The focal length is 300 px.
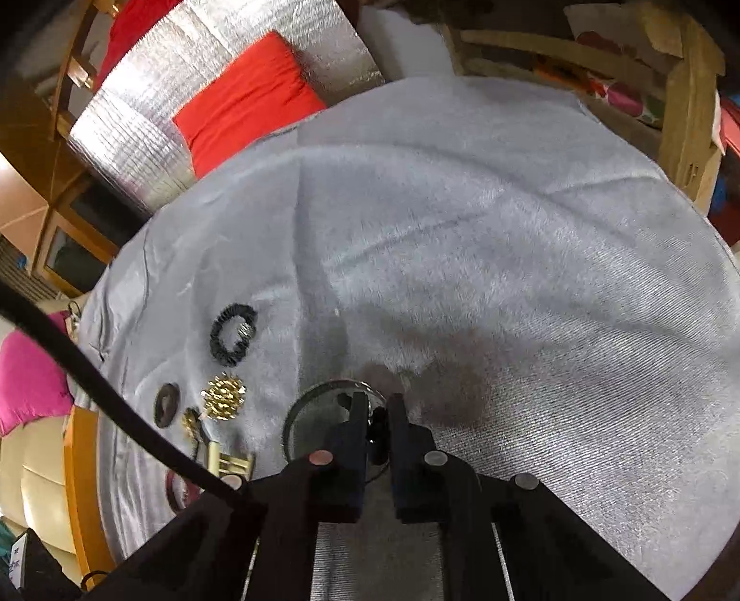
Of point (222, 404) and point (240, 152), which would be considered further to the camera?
point (240, 152)

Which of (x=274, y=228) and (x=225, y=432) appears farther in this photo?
(x=274, y=228)

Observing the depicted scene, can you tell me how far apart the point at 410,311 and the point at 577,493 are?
0.445 feet

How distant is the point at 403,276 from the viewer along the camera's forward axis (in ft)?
0.63

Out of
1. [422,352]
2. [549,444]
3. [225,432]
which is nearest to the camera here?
[549,444]

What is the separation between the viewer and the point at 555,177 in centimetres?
17.7

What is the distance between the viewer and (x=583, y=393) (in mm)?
100

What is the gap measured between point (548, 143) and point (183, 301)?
0.46 m

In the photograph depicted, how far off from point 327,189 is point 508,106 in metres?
0.24

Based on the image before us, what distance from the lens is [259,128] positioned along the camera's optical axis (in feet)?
1.96

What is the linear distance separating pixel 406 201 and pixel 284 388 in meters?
0.17

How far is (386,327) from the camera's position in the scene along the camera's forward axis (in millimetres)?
177

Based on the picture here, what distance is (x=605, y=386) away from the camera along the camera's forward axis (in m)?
0.10

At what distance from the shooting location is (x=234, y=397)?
0.637 ft

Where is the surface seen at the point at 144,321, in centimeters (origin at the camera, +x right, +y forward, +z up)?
(-40.8, 41.5, -3.0)

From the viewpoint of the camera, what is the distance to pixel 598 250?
13.2 centimetres

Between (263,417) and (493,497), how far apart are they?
16.2 centimetres

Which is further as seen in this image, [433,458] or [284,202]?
[284,202]

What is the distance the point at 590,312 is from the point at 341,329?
5.95 inches

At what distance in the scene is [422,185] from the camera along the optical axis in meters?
0.23

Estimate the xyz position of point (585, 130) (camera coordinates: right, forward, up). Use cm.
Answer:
(21.5, 19.9, 17.8)

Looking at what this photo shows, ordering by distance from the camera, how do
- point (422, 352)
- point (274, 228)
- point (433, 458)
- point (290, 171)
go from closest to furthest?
point (433, 458) → point (422, 352) → point (274, 228) → point (290, 171)

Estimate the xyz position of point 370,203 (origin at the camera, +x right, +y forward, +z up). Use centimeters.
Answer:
(0.0, 24.8, 8.5)
